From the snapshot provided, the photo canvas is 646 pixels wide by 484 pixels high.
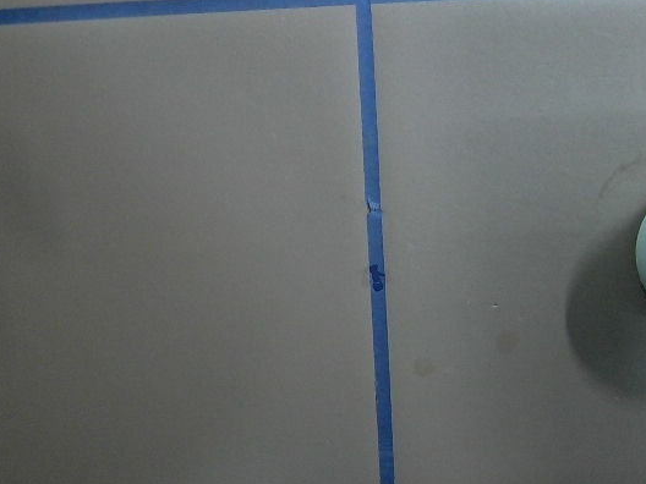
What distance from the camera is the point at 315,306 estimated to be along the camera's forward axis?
0.371m

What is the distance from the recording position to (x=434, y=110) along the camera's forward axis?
14.47 inches

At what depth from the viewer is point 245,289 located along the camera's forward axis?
370 mm

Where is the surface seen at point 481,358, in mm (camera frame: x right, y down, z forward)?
(105, 77, 373)

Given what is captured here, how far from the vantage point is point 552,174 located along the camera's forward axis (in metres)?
0.370

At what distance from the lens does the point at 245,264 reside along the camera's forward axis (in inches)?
14.54

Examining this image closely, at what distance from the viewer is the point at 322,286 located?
14.58 inches

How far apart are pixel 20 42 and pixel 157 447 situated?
0.901 ft

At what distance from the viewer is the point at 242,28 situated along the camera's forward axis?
1.195ft

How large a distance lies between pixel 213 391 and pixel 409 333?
0.135 m

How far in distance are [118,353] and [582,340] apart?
0.306 m

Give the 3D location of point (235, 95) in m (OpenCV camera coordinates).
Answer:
(-0.056, -0.093, 0.366)

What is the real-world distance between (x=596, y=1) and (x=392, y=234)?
0.196 metres

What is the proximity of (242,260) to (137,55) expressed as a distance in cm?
14.5

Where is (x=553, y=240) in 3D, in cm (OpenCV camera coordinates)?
(15.0, -0.1, 37.1)

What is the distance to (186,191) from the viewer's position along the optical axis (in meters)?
0.367

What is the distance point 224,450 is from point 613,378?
0.263 metres

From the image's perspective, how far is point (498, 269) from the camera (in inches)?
14.62
